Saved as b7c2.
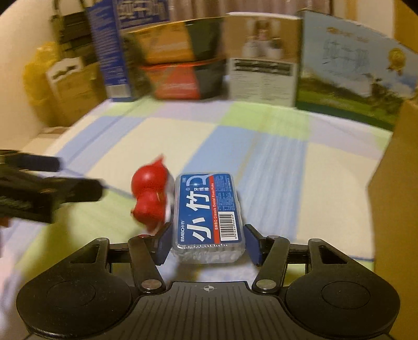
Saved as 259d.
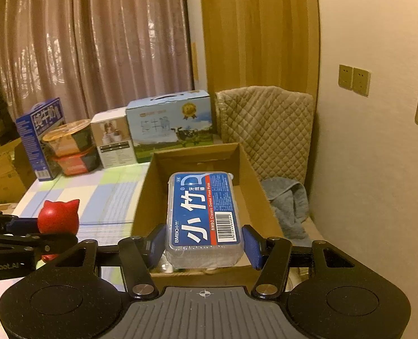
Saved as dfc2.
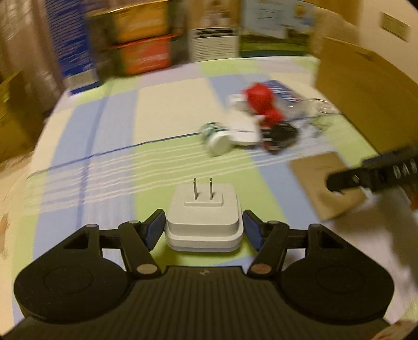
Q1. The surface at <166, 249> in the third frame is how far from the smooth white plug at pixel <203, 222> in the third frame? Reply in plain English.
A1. Roughly 2.3 inches in a straight line.

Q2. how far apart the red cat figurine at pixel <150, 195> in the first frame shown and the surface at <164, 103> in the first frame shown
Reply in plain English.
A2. The distance is about 12.1 inches.

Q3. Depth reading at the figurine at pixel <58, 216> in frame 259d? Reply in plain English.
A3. Depth: 5.8 inches.

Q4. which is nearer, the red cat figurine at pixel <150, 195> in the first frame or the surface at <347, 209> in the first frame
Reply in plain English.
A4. Closer: the red cat figurine at pixel <150, 195> in the first frame

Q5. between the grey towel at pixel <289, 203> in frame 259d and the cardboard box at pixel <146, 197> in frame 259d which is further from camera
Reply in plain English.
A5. the grey towel

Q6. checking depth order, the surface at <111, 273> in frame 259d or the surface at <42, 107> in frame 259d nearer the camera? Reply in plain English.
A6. The surface at <111, 273> in frame 259d is nearer.

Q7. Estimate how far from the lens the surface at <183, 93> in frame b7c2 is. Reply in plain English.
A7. 14.3 inches, roughly.

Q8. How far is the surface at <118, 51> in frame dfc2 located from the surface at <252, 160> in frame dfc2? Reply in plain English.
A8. approx 13.8 inches

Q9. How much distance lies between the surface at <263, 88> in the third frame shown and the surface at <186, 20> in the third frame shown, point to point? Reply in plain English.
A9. Just about 11.0 inches.

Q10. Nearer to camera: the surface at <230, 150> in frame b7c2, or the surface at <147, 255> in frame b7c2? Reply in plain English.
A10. The surface at <147, 255> in frame b7c2 is closest.

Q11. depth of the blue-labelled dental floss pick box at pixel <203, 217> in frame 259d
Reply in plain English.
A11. Roughly 5.3 inches.

